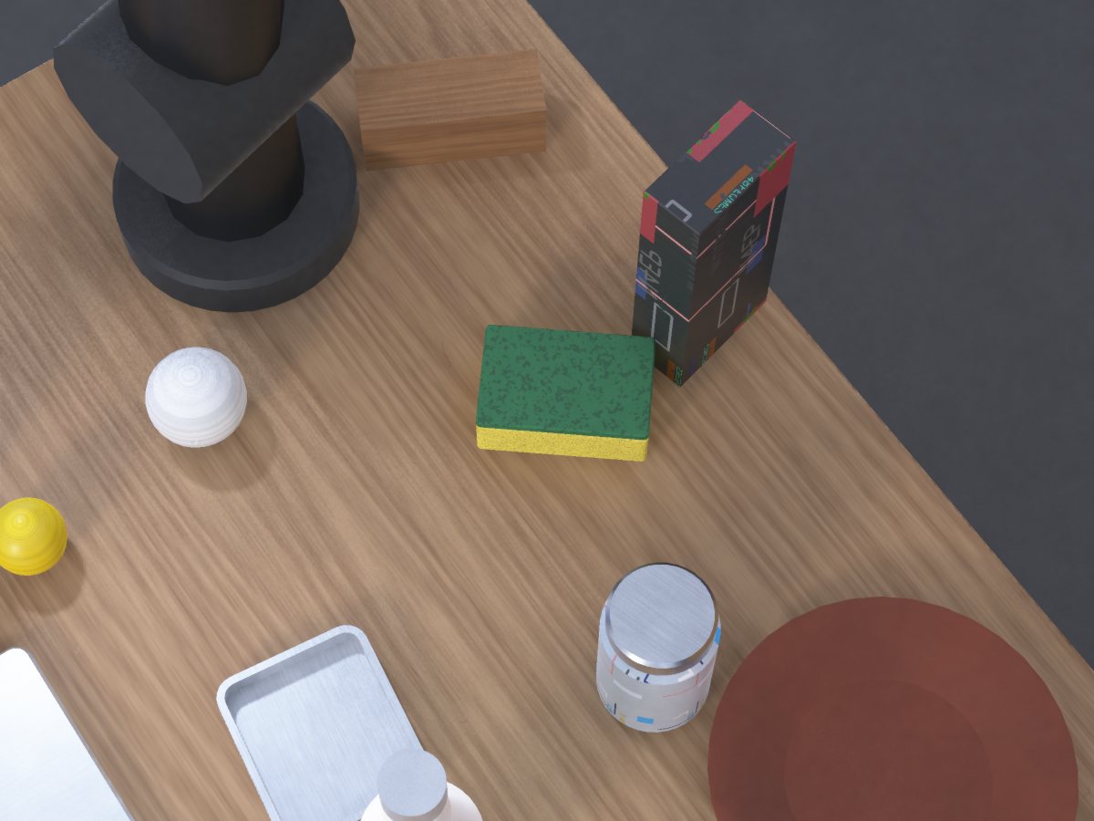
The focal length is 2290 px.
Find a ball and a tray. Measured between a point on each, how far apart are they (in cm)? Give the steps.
Ball: pixel (31, 536), depth ≈ 123.9 cm
Tray: pixel (316, 726), depth ≈ 123.3 cm
Offset in the image plane ≈ 18.6 cm
Depth offset = 123.9 - 123.3 = 0.6 cm
Distance = sqrt(offset in the image plane^2 + depth offset^2) = sqrt(18.6^2 + 0.6^2) = 18.6 cm
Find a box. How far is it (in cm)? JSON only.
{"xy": [710, 239], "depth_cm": 118.6}
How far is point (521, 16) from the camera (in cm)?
143.8
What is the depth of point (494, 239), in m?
1.368
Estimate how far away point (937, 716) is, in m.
1.236
